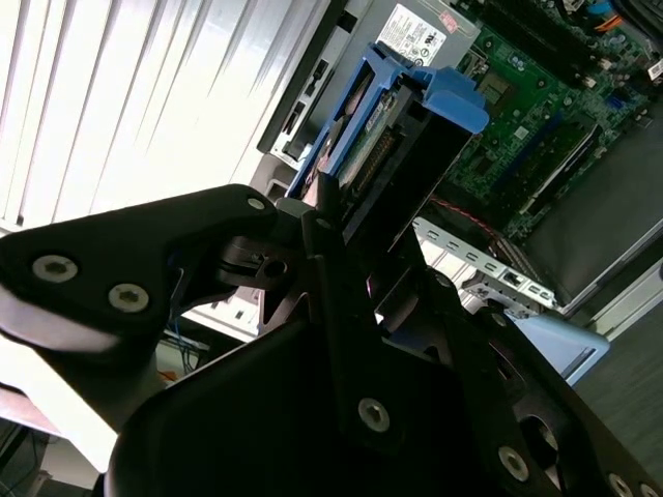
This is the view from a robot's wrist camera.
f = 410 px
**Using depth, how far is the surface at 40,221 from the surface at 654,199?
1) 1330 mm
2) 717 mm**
2

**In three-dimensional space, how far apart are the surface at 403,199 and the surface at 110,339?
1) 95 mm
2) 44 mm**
1

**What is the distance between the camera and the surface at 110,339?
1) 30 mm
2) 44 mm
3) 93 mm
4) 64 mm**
4

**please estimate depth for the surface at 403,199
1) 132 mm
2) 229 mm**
1

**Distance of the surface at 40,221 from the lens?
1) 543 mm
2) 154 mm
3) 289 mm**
1

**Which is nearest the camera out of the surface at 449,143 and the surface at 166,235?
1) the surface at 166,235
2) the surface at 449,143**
1

